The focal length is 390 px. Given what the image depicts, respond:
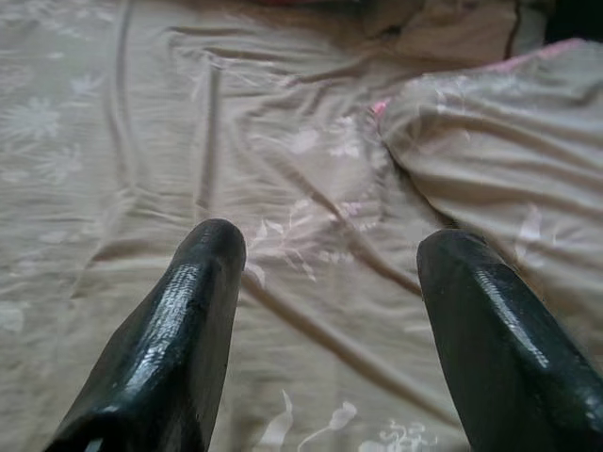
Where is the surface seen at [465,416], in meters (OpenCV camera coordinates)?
(0.034, 0.039, 0.078)

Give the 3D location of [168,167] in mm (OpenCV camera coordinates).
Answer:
(-179, -78, 498)

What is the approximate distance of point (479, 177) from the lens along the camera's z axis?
17.43 inches

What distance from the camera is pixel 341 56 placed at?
0.74 metres

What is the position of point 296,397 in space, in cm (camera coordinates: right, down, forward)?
(-0.7, 15.6, 34.3)

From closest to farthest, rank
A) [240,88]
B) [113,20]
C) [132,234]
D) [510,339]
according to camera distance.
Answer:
[510,339] → [132,234] → [240,88] → [113,20]

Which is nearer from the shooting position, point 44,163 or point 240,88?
point 44,163

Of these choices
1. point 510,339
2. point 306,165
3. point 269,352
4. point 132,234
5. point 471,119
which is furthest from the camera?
point 306,165

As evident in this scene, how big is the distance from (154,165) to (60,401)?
0.953 ft

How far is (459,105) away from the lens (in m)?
0.49

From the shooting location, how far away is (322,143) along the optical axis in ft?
1.87

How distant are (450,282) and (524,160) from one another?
1.394 ft

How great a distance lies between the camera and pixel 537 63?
54.5 centimetres

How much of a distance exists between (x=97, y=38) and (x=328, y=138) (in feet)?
1.51

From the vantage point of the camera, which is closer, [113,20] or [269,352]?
[269,352]

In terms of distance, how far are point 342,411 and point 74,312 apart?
275 mm

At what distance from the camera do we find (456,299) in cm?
8.1

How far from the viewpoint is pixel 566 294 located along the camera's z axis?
1.180 ft

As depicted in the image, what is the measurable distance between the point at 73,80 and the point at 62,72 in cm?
3.1

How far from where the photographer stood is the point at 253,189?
1.615ft

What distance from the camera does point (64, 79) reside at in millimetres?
590

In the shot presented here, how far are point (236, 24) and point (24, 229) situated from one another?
0.56 meters

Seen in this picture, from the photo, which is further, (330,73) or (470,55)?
(470,55)
